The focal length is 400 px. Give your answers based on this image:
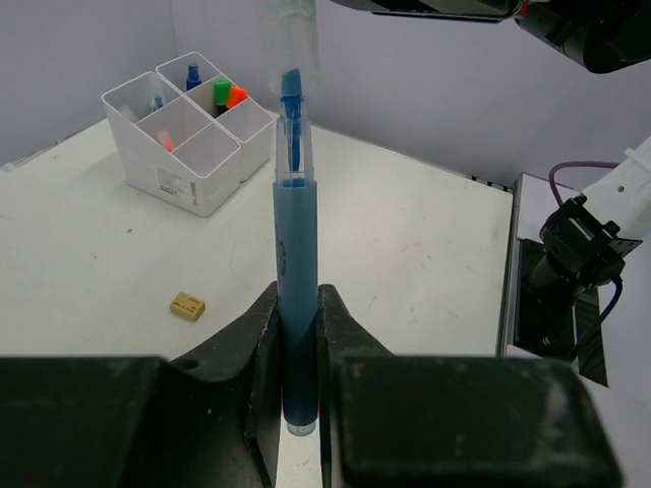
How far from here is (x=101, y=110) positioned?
0.72m

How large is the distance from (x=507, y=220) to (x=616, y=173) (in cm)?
24.2

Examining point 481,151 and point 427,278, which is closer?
point 427,278

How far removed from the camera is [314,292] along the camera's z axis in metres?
0.11

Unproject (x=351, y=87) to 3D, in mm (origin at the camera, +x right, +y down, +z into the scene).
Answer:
(63, -302, 751)

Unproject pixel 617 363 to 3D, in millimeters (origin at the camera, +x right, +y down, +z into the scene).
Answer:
(372, 144, 490)

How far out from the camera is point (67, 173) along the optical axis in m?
0.58

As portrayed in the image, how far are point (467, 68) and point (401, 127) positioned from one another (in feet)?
0.51

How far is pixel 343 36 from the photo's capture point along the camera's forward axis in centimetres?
69.7

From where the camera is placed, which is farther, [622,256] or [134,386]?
[622,256]

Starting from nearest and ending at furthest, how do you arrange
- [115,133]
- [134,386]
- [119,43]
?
1. [134,386]
2. [115,133]
3. [119,43]

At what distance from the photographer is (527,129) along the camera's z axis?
2.245 ft

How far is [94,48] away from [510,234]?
74.9 centimetres

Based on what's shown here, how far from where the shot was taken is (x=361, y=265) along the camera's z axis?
53.6 cm

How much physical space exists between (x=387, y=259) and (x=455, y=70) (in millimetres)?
362

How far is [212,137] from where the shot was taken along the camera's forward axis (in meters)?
0.56

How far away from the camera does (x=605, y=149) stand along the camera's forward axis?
66.1 centimetres
